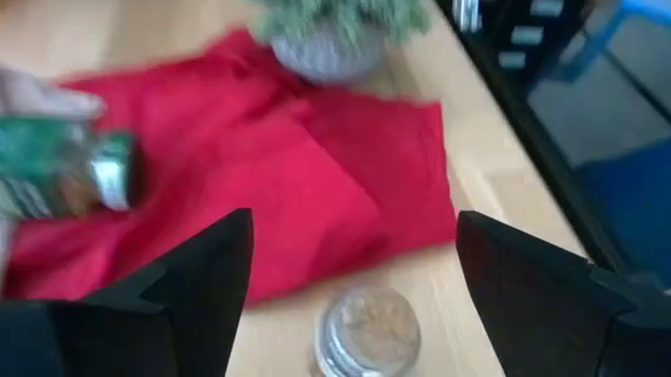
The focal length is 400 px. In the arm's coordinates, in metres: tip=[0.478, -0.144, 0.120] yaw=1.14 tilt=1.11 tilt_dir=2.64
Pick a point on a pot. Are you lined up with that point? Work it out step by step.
Pot: pixel (367, 330)
Going straight down, the gripper lands at: (297, 359)
Error right in the image ≈ 0.019 m
Error up in the image ≈ -0.007 m (measured in the arm's xy plane; from this camera angle, the point appears above the landing spot)
Image right, in the arm's axes = (cos(yaw), sin(yaw)) = (cos(1.14), sin(1.14)) = (0.418, 0.909)
Image up, in the arm's axes = (-sin(yaw), cos(yaw)) = (-0.909, 0.418)
Move = error right * image right + error up * image up = 0.019 * (0.418, 0.909) + (-0.007) * (-0.909, 0.418) = (0.014, 0.014) m
Target = tip + move = (0.478, -0.144) + (0.014, 0.014) = (0.492, -0.130) m
Length of the move = sqrt(0.014^2 + 0.014^2) = 0.01980 m
Lined up (within 0.02 m)? 0.01980 < 0.02, so yes
